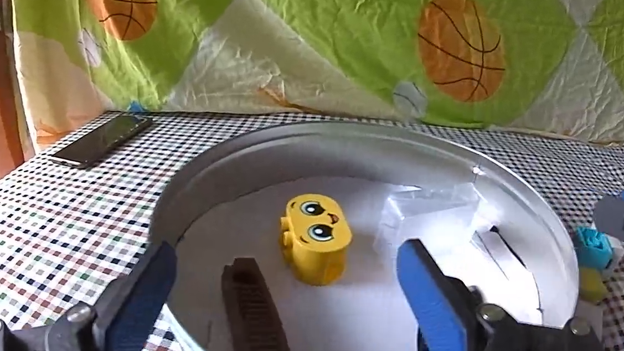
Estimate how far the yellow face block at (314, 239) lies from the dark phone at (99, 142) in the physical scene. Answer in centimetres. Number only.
34.6

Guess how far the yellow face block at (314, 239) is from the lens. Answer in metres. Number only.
0.207

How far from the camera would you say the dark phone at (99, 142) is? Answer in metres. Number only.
0.411

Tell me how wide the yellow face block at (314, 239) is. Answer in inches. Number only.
1.8

